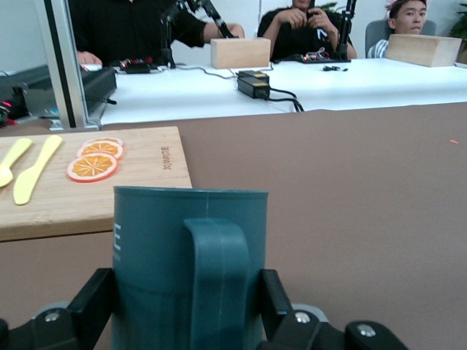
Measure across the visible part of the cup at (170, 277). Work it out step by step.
Real span ≈ 6.2 cm
Endpoints: (115, 276), (258, 280)
Span in the image = sqrt((258 - 115)^2 + (280 - 276)^2) = 143 px
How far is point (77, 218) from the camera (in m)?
0.289
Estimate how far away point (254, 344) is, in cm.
13.3
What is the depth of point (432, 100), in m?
0.734
